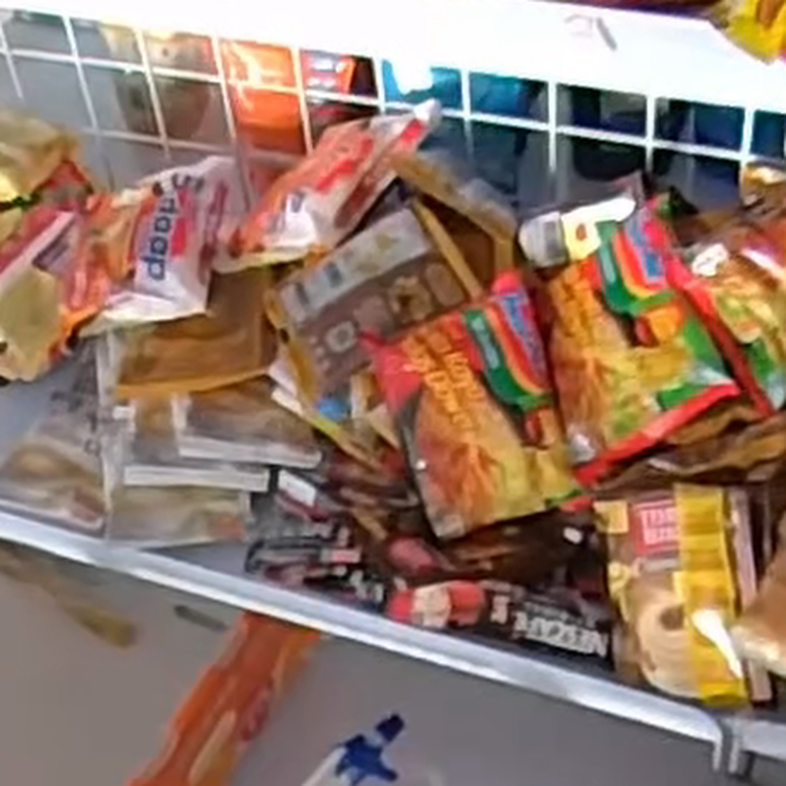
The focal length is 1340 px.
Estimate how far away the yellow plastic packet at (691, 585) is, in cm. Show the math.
Endpoints: (673, 485), (702, 703)
Physical size ~ 11.5 cm
Size in pixels = sqrt((702 - 673)**2 + (703 - 485)**2) = 220 px
Depth = focal length * physical size / size in pixels = 1340 * 11.5 / 220 = 70.0 cm
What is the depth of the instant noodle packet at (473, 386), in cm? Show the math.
Endpoints: (442, 313), (512, 520)
Physical size ~ 12.4 cm
Size in pixels = sqrt((512 - 442)**2 + (520 - 313)**2) = 219 px
Depth = focal length * physical size / size in pixels = 1340 * 12.4 / 219 = 75.9 cm
